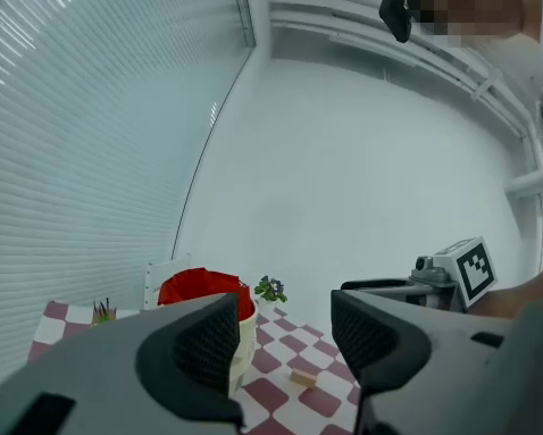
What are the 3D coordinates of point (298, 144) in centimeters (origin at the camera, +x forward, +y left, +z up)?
(108.5, -17.4, 49.0)

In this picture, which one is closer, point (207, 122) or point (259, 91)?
point (207, 122)

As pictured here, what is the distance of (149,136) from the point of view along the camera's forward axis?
0.537 meters

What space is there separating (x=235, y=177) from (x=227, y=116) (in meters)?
0.393

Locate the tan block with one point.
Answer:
(302, 379)

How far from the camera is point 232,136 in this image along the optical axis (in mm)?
1104

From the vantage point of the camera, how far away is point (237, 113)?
1062 mm

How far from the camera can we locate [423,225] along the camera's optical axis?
941mm

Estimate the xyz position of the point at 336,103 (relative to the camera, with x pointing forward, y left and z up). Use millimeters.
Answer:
(1107, -489, 877)

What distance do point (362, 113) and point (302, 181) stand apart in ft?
2.507

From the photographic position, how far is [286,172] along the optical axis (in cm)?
106.9

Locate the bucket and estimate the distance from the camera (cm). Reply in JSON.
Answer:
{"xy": [192, 284], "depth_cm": 34.5}

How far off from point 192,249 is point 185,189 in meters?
0.354

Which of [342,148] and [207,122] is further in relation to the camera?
[342,148]

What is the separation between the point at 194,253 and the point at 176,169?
0.509m

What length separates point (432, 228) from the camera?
0.930 meters

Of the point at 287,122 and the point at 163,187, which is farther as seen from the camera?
the point at 287,122

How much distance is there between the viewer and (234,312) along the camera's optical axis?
0.088 m

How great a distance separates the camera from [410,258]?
3.040ft
